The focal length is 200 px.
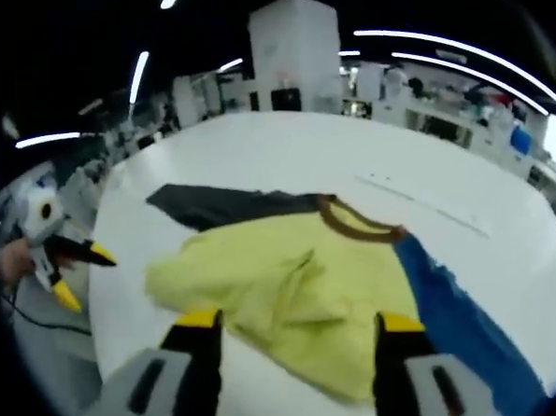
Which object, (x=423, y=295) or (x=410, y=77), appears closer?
(x=423, y=295)

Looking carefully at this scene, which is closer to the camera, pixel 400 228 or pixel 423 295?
pixel 423 295

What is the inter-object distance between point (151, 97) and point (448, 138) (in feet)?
21.85

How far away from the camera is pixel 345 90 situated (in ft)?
6.82

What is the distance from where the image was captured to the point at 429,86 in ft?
10.91

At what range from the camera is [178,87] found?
4.30m

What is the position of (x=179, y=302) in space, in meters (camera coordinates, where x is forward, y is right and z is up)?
(0.196, -0.122, -0.111)

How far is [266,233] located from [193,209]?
17.0cm

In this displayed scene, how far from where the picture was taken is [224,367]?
0.14m

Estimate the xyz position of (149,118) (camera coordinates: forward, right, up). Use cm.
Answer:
(418.1, -358.9, 251.8)

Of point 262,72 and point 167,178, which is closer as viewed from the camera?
point 167,178

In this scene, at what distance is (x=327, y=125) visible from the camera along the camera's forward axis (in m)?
0.79

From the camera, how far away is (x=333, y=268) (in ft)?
0.69

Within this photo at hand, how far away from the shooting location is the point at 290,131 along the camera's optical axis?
29.28 inches

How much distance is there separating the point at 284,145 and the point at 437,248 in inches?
20.46

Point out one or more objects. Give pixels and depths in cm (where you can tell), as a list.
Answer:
- blue sleeve (454, 308)
- dark grey sleeve (226, 207): 34.5 cm

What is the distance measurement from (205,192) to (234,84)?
222.62 inches

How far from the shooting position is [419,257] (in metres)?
0.19
